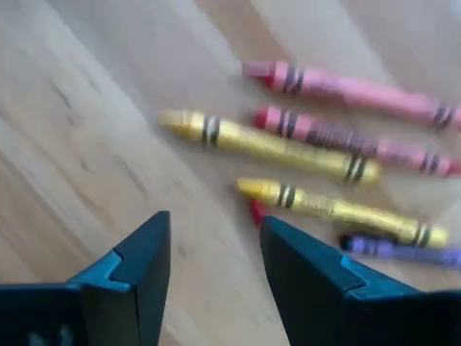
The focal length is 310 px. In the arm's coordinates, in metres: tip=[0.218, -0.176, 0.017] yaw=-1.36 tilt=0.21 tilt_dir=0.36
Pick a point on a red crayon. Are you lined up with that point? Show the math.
Red crayon: at (302, 82)
Where the gripper would land: (221, 207)
Offset right in the image ≈ 0.031 m
Offset up in the image ≈ 0.052 m
Image right, in the arm's axes = (cos(yaw), sin(yaw)) = (cos(-1.36), sin(-1.36)) = (0.209, -0.978)
Image up, in the arm's axes = (-sin(yaw), cos(yaw)) = (0.978, 0.209)
Move = offset right × image right + offset up × image up = 0.031 × (0.209, -0.978) + 0.052 × (0.978, 0.209) = (0.057, -0.019) m
New position = tip + move = (0.218, -0.176) + (0.057, -0.019) = (0.275, -0.195) m
Length of the move = √(0.057² + (-0.019)²) = 0.060 m
Lined up (within 0.02 m)? 0.060 ≥ 0.02, so no
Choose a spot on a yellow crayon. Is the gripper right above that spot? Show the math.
Yellow crayon: at (217, 133)
Where the gripper would land: (221, 207)
Offset right in the image ≈ -0.003 m
Offset up in the image ≈ 0.031 m
Image right, in the arm's axes = (cos(yaw), sin(yaw)) = (cos(-1.36), sin(-1.36)) = (0.209, -0.978)
Image up, in the arm's axes = (-sin(yaw), cos(yaw)) = (0.978, 0.209)
Move = offset right × image right + offset up × image up = -0.003 × (0.209, -0.978) + 0.031 × (0.978, 0.209) = (0.030, 0.009) m
New position = tip + move = (0.218, -0.176) + (0.030, 0.009) = (0.248, -0.167) m
Length of the move = √(0.030² + 0.009²) = 0.031 m
Lined up (within 0.02 m)? 0.031 ≥ 0.02, so no
